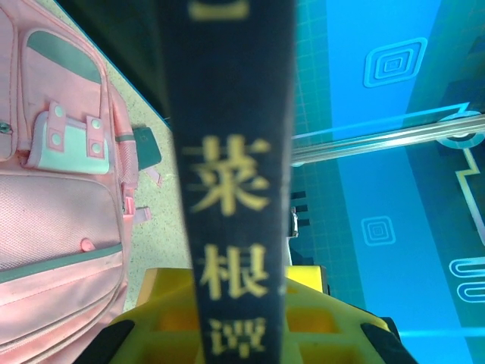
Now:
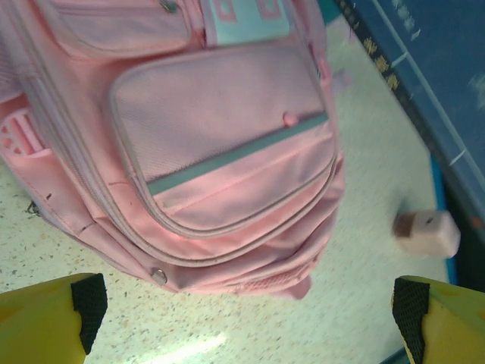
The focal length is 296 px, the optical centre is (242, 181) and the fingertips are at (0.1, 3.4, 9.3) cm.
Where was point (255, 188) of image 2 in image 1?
[30, 309]
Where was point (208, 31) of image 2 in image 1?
[33, 154]
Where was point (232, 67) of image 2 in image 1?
[44, 190]
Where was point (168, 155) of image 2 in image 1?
out of view
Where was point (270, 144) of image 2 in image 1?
[59, 266]
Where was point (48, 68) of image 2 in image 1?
out of view
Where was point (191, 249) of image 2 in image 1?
out of view
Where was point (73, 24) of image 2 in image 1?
out of view
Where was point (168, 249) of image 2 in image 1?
out of view
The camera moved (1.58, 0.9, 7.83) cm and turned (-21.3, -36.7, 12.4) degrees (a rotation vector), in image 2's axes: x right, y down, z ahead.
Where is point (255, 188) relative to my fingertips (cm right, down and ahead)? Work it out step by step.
Same point in image 1: (30, 309)
Lens distortion: small, but the point shifts too little to triangulate reliably
Estimated depth ≈ 26.1 cm
Right of the camera = (x − centre x) × depth / focal length = (255 − 242) × 26.1 / 296 = 1.1 cm
Down from the camera = (y − centre y) × depth / focal length = (188 − 181) × 26.1 / 296 = 0.6 cm
Offset = (right, down, depth) − fingertips = (1.1, 0.6, 26.1) − (0.1, 3.4, 9.3) = (1.0, -2.8, 16.8) cm
Between the fingers? no
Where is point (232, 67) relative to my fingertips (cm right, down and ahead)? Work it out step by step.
Same point in image 1: (44, 190)
Lens distortion: small
Corrected for the turn = (44, 190) rotated by (21.3, 36.7, -12.4) degrees = (249, 100)
Shift in y = 100 − 67 = 33 px
Pixels from centre = 100 − 181 = -81 px
Depth = (focal length × move down − pixels from centre × move ahead) / shift = (296 × 0.9 − (-81) × 7.83) / 33 = (266.4 − (-634.23)) / 33 = 900.63 / 33 = 27.3 cm
Right of the camera = (x − centre x) × depth / focal length = (232 − 242) × 27.3 / 296 = -0.9 cm
Down from the camera = (y − centre y) × depth / focal length = (67 − 181) × 27.3 / 296 = -10.5 cm
Offset = (right, down, depth) − fingertips = (-0.9, -10.5, 27.3) − (0.1, 3.4, 9.3) = (-1.0, -13.9, 18.0) cm
Between the fingers? no
